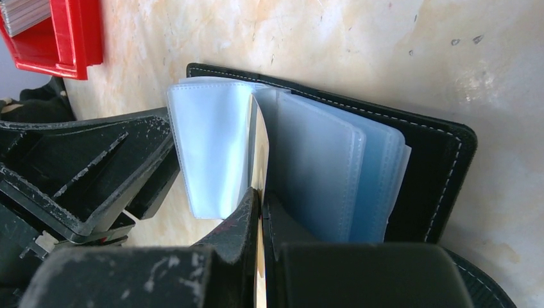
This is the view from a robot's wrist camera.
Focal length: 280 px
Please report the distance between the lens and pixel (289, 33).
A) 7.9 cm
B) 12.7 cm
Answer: B)
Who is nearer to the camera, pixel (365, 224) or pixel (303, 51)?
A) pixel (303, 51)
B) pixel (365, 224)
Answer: B)
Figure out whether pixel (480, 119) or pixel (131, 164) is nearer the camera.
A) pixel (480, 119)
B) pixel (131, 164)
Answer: A)
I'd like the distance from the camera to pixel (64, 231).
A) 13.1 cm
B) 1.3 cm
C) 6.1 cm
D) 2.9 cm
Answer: A)
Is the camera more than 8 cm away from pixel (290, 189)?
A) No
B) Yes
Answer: B)
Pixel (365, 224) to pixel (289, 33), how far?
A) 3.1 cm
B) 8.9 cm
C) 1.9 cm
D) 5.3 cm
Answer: B)
